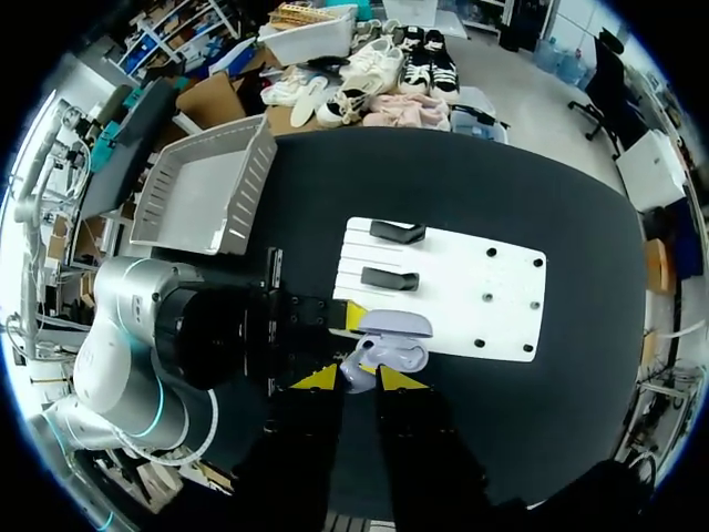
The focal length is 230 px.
The estimated depth of the surface at (264, 221) from the camera is 35 centimetres.
Of the surface at (309, 278) and the surface at (209, 220), the more distant from the viewpoint is the surface at (209, 220).
In this image, the depth of the surface at (486, 292) is roughly 28 centimetres.
The 3D distance between the surface at (374, 268) and the surface at (486, 292) comes to 15 centimetres.
The estimated depth of the surface at (192, 437) from the camera is 33 centimetres.
The estimated depth of the surface at (449, 92) from the camera is 53 centimetres.
The depth of the surface at (374, 268) is 28 centimetres.
